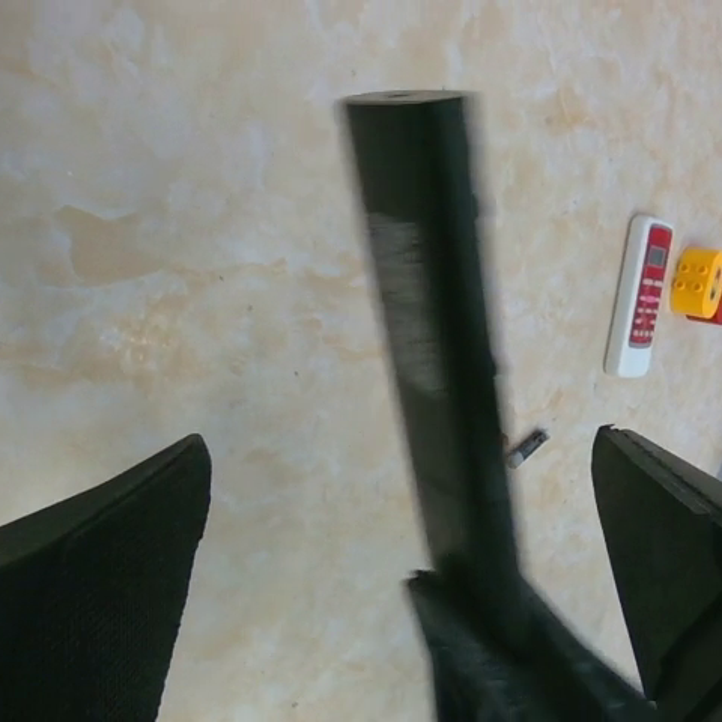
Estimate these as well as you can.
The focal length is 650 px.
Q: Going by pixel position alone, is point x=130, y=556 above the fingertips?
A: No.
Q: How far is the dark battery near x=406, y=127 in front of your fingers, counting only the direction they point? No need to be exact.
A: 0.03 metres more.
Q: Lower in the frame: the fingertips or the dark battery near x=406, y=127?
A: The fingertips are lower in the frame.
